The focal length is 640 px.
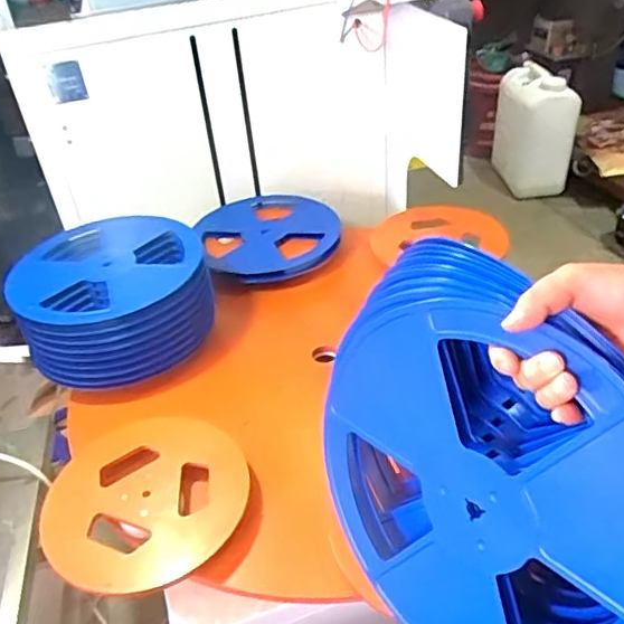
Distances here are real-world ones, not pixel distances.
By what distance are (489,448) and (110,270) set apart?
30.46 inches

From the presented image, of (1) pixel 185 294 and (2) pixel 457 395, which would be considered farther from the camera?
(1) pixel 185 294

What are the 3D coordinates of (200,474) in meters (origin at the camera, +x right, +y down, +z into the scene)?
(-0.156, 0.228, 0.893)

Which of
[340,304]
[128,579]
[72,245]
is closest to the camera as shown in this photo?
[128,579]

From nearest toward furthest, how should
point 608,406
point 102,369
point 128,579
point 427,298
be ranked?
1. point 608,406
2. point 427,298
3. point 128,579
4. point 102,369

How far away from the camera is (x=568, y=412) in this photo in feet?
1.33

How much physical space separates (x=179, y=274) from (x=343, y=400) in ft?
1.80

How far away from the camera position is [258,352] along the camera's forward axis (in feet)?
3.88

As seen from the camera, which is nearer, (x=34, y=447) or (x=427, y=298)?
(x=427, y=298)

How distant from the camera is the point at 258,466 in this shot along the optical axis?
100.6 centimetres

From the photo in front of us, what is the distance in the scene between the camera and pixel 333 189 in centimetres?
162.3

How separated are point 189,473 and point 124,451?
0.370 feet

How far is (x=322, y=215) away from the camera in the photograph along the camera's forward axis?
139.0 cm

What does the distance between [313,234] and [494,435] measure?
896 millimetres

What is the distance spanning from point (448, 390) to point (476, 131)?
2371mm

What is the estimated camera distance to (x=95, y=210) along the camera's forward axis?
1685mm

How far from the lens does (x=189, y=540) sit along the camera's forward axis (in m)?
0.80

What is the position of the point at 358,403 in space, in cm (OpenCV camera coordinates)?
(4.0, 7.9, 55.2)

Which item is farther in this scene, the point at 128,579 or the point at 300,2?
the point at 300,2

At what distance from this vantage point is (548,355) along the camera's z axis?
0.41 m

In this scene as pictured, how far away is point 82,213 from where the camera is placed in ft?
5.48

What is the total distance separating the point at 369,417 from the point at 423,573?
139mm

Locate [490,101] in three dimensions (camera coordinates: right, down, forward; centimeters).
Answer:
(73.2, -86.5, 260.2)
